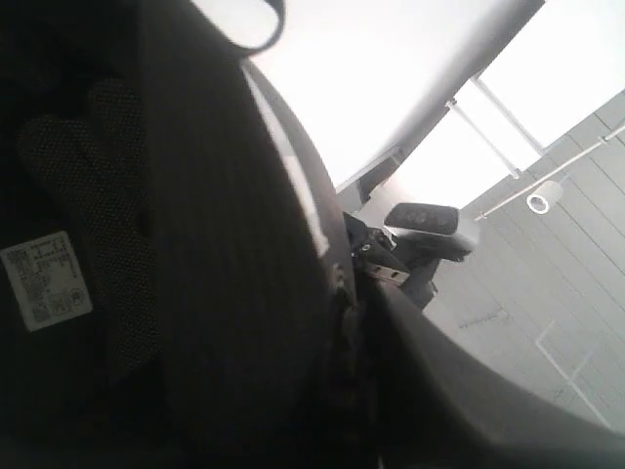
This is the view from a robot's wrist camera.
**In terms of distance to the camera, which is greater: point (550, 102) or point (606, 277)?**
Point (606, 277)

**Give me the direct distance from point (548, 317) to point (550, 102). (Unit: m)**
Roughly 2.25 meters

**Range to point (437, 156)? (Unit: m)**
Roughly 3.11 meters

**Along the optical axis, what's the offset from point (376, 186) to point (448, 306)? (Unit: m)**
Roughly 1.20 meters

